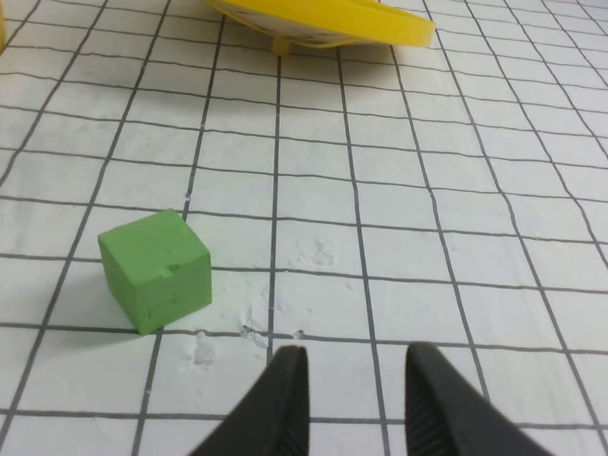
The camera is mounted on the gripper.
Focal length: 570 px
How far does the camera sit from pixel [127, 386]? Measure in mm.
235

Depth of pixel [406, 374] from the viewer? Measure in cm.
10.9

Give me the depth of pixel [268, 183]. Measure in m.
0.341

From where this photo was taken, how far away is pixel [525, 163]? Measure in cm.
39.1

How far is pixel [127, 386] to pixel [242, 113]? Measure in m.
0.214

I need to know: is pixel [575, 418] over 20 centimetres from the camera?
yes

